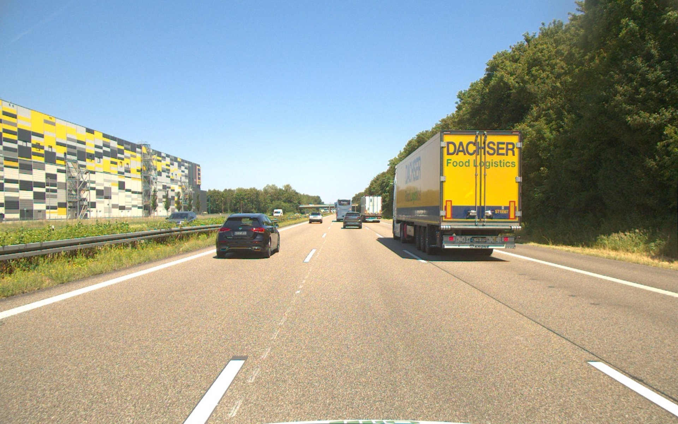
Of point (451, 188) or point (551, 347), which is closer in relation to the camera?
point (551, 347)

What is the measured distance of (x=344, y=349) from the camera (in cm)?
639

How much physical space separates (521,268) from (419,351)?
33.1 ft

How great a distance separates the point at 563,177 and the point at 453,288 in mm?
25523

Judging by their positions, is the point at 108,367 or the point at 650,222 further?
the point at 650,222

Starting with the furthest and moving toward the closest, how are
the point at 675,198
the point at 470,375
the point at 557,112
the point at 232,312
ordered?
the point at 557,112 → the point at 675,198 → the point at 232,312 → the point at 470,375

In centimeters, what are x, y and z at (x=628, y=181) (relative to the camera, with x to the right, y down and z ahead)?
(1329, -123, 2665)

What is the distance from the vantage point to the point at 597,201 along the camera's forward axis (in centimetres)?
3097

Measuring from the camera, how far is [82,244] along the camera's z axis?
613 inches

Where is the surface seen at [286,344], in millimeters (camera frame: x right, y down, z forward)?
(-676, 1513, 6667)

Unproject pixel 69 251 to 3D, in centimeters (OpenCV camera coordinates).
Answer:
(-793, 119, 1645)

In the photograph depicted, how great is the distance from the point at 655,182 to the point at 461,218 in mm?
12567

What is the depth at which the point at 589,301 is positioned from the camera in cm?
991

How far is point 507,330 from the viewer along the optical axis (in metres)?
7.55

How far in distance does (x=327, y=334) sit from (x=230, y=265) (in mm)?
9451

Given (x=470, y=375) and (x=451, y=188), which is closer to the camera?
(x=470, y=375)

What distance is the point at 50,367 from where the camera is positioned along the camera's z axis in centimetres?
570

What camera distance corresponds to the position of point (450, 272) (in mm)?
14809

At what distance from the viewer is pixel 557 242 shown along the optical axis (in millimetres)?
28159

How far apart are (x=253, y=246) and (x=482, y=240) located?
692cm

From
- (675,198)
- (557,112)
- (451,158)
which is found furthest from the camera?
(557,112)

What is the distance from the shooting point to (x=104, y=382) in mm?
5111

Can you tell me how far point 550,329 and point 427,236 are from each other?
1413cm
